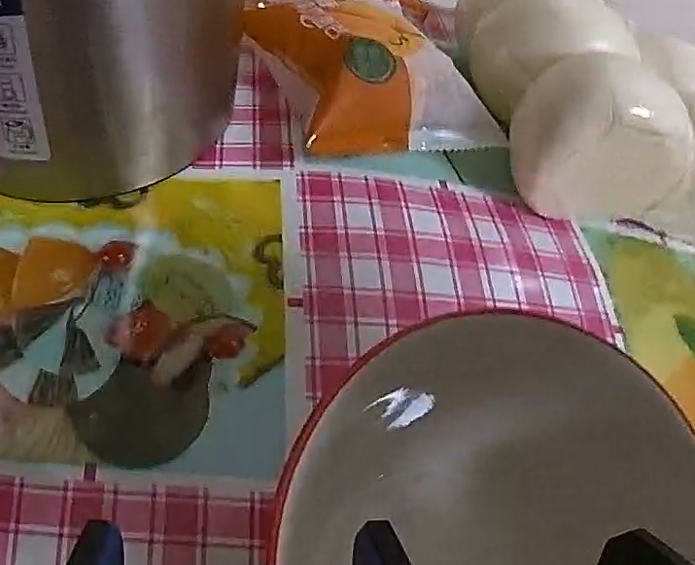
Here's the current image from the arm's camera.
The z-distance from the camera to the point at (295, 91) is 233 mm.
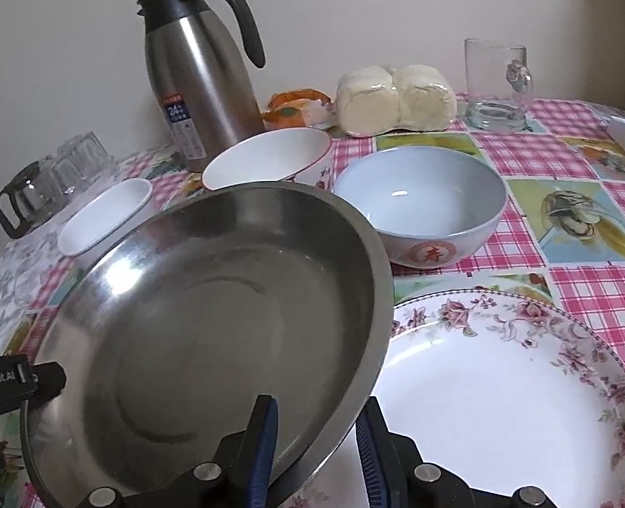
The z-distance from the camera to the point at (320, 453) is 96 mm.
